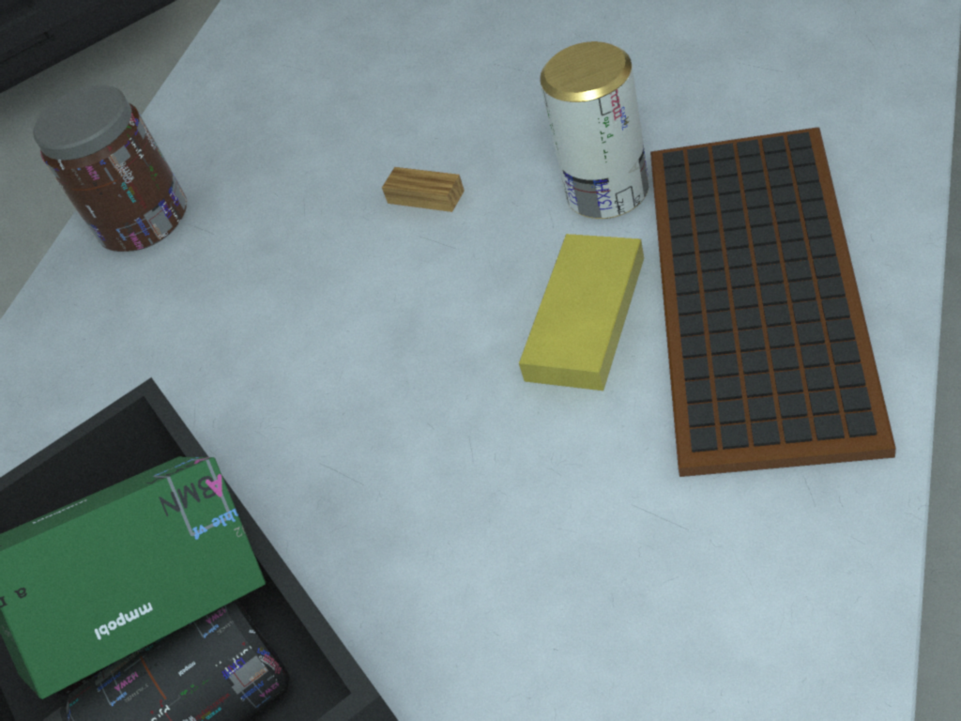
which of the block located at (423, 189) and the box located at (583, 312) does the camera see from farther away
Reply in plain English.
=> The block, by depth.
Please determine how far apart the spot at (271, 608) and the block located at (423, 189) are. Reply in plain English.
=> Roughly 36.8 centimetres in a straight line.
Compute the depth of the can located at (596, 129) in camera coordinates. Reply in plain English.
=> The camera is 80.2 centimetres from the can located at (596, 129).
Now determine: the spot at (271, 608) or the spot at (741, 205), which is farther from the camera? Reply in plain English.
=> The spot at (741, 205) is farther.
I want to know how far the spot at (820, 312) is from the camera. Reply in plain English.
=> 75.3 centimetres from the camera.
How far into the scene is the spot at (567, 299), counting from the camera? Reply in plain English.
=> 80.0 centimetres or so.
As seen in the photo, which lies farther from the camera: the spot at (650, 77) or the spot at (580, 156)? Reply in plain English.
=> The spot at (650, 77), it's more distant.
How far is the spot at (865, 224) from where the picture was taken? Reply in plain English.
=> It's roughly 81.1 centimetres from the lens.
